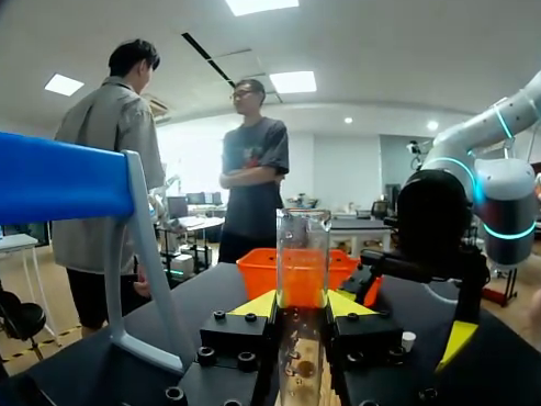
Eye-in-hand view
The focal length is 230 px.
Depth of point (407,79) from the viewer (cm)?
249
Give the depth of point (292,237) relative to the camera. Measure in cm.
8
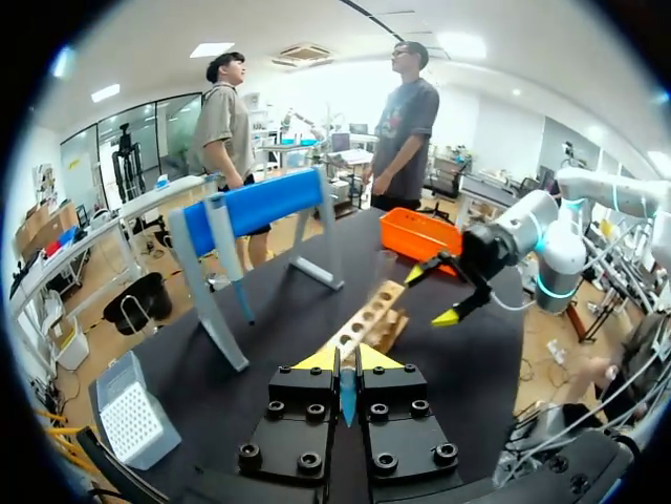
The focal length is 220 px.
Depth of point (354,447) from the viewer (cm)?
24
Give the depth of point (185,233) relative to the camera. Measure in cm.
22
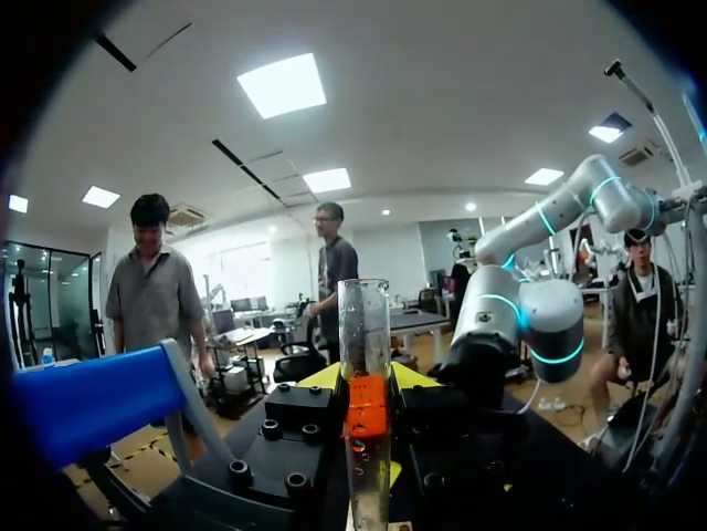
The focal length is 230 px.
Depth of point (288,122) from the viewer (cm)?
177
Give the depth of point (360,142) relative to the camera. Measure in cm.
230
